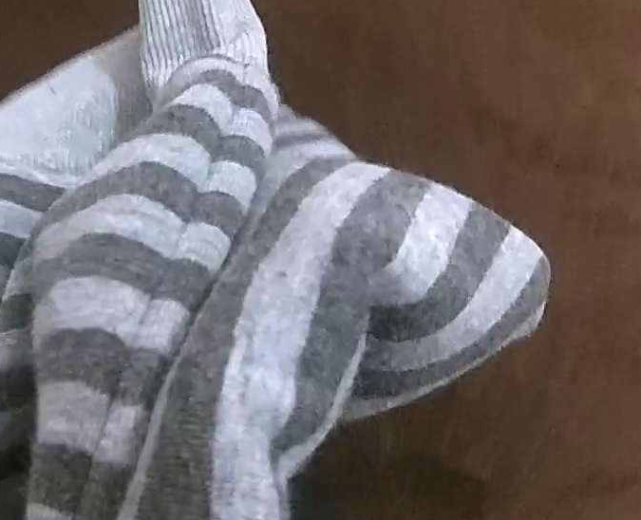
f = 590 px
Question: Now determine: the spot at pixel (377, 27) or the spot at pixel (318, 274), which is farther from the camera?
Answer: The spot at pixel (377, 27)

Question: Which is the closer of the two, the spot at pixel (598, 465) or the spot at pixel (548, 20)?
Answer: The spot at pixel (598, 465)

Question: I want to know how far the spot at pixel (608, 235) is from the camera.
Answer: 24.1 centimeters

Question: Tell me the distance from the viewpoint to the spot at pixel (532, 193).
Answer: 24.6 centimeters

